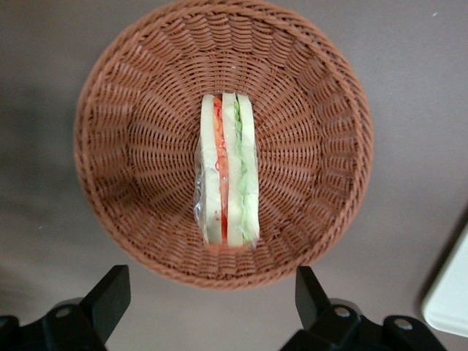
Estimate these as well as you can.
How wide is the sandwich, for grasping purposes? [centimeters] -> Approx. 4.9 centimetres
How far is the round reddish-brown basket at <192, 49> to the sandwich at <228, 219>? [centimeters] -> Approx. 17.6 centimetres
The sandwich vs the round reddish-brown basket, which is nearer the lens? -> The sandwich
